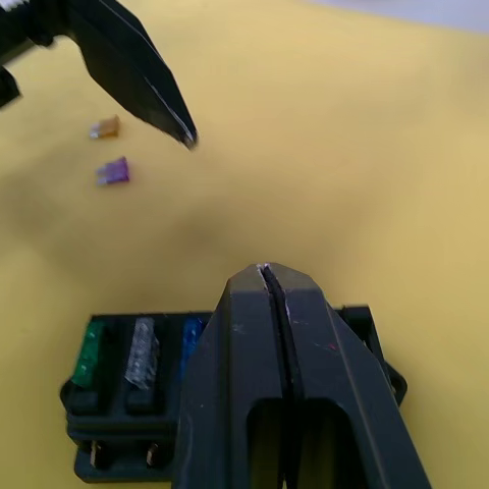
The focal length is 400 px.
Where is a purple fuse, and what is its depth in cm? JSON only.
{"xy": [113, 172], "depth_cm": 22.0}
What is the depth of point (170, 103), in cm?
11.8
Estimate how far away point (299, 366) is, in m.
0.06
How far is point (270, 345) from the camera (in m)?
0.06
